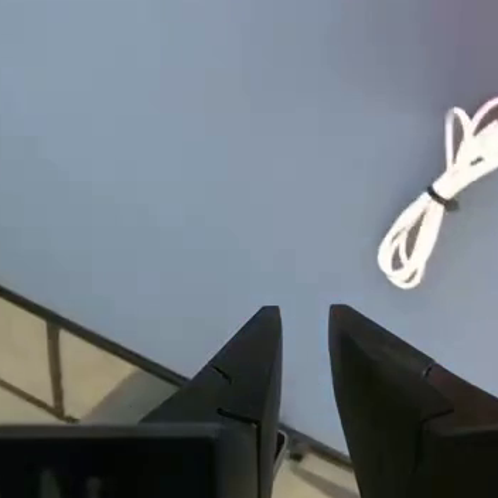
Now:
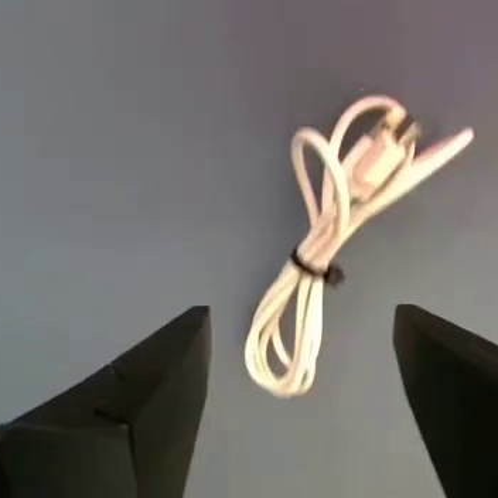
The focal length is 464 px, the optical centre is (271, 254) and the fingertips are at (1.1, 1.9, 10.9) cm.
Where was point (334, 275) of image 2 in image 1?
[453, 205]
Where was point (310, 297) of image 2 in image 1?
[432, 217]
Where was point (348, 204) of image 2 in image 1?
[475, 160]
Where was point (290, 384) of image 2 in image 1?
[404, 271]
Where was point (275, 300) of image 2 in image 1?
[410, 213]
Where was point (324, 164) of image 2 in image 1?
[464, 133]
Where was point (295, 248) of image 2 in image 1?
[431, 183]
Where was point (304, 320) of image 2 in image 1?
[424, 233]
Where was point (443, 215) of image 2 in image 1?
out of view
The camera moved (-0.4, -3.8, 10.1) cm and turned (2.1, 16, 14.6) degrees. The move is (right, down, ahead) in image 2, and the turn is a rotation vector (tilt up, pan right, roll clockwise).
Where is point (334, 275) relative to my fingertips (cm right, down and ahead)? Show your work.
In image 1: (453, 205)
Lens distortion: small
Without the rotation = (453, 205) rotated by (-2.1, -16, -14.6) degrees = (301, 199)
Shift in y = 199 - 275 = -76 px
Pixels from centre = 199 - 254 = -55 px
Depth = (focal length * move down - pixels from centre * move ahead) / shift = (464 * (-3.8) - (-55) * 10.1) / (-76) = (-1763.2 - (-555.5)) / (-76) = -1207.7 / (-76) = 15.9 cm
Right of the camera = (x - centre x) * depth / focal length = (334 - 271) * 15.9 / 464 = 2.2 cm
Down from the camera = (y - centre y) * depth / focal length = (275 - 254) * 15.9 / 464 = 0.7 cm
From the fingertips = (right, down, depth) - fingertips = (2.2, 0.7, 15.9) - (1.1, 1.9, 10.9) = (1.1, -1.2, 5.0) cm
Between the fingers? no
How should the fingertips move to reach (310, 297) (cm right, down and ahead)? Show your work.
In image 1: (432, 217)
Lens distortion: small
Without the rotation = (432, 217) rotated by (-2.1, -16, -14.6) degrees = (286, 214)
Shift in y = 214 - 297 = -83 px
Pixels from centre = 214 - 254 = -40 px
Depth = (focal length * move down - pixels from centre * move ahead) / shift = (464 * (-3.8) - (-40) * 10.1) / (-83) = (-1763.2 - (-404)) / (-83) = -1359.2 / (-83) = 16.4 cm
Right of the camera = (x - centre x) * depth / focal length = (310 - 271) * 16.4 / 464 = 1.4 cm
Down from the camera = (y - centre y) * depth / focal length = (297 - 254) * 16.4 / 464 = 1.5 cm
From the fingertips = (right, down, depth) - fingertips = (1.4, 1.5, 16.4) - (1.1, 1.9, 10.9) = (0.3, -0.4, 5.5) cm
Between the fingers? no
